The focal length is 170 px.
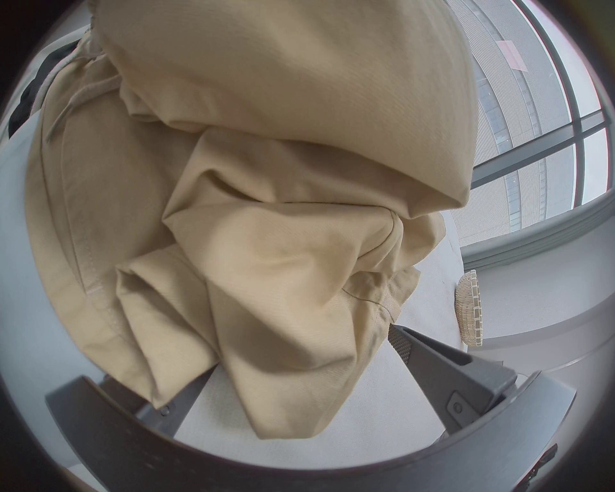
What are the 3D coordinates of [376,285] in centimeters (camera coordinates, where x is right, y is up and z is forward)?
(4.6, -2.6, 10.4)

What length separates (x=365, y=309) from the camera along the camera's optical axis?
0.097m

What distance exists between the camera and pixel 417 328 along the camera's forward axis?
0.654 feet

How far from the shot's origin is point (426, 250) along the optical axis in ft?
0.346

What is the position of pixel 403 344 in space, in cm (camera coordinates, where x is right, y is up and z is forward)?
(5.2, -5.3, 7.3)

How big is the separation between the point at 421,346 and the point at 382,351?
104mm

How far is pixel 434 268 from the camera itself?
0.310 metres

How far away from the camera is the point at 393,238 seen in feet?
0.265

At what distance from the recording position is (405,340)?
0.072 metres

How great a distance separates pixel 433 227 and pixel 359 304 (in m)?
0.076

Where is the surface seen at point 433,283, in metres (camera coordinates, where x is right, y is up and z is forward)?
(0.258, -0.076, 0.284)

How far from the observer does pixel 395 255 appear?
3.72 inches

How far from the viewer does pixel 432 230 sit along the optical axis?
101 mm

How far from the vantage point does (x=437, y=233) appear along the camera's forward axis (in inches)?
4.09

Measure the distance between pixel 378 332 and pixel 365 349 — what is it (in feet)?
0.054
